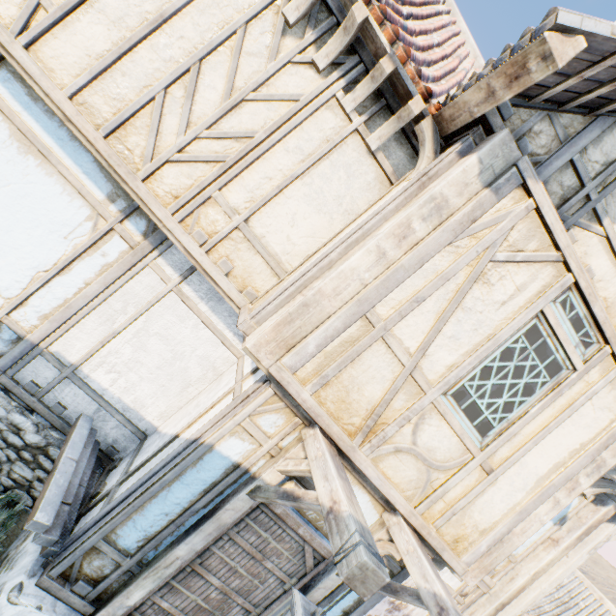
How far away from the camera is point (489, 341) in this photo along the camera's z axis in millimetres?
3075

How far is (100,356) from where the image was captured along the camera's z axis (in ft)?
13.6

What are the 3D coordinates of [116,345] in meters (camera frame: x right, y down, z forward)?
(-2.58, 0.51, 4.16)

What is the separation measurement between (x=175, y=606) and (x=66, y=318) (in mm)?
3508

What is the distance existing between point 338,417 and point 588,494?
5.87m

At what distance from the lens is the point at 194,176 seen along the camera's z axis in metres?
3.42

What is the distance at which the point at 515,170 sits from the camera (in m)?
2.78

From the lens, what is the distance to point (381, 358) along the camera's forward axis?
9.63ft

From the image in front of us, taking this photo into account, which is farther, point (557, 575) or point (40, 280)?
point (557, 575)

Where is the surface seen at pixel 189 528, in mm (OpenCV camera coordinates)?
(-1195, 2210, 3105)

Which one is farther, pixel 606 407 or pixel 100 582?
pixel 606 407

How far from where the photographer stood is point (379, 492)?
3340 millimetres

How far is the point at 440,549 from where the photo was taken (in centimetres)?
344

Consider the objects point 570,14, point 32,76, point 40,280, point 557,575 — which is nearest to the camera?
point 570,14

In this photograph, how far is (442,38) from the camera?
4.68 meters

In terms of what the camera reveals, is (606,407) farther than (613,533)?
No

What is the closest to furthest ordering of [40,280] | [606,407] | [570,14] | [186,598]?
1. [570,14]
2. [186,598]
3. [606,407]
4. [40,280]

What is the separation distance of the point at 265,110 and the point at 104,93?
63.7 inches

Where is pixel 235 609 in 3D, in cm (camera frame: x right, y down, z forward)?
(-78, 325, 334)

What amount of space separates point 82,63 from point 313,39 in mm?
2365

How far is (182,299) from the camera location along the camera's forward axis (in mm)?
4168

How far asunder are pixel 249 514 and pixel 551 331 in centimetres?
365

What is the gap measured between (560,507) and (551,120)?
4322 mm
